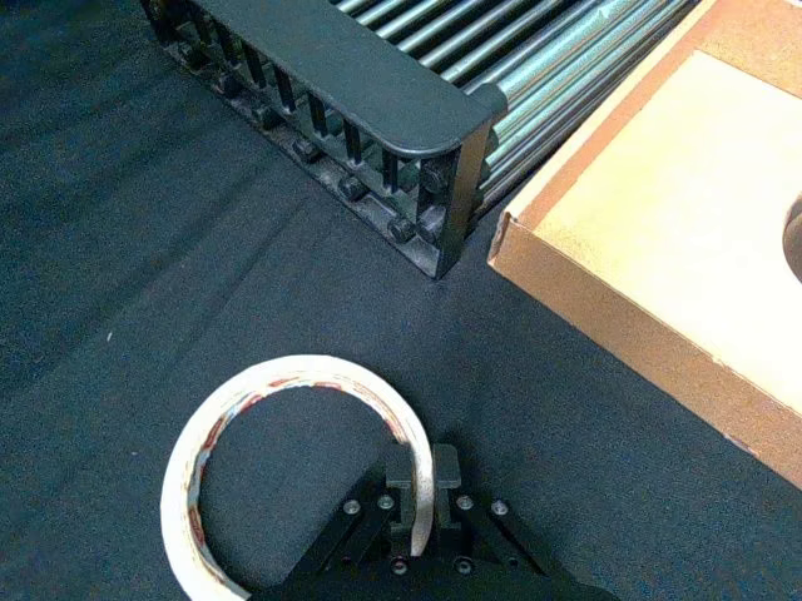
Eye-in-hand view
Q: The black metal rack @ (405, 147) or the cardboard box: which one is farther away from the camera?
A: cardboard box
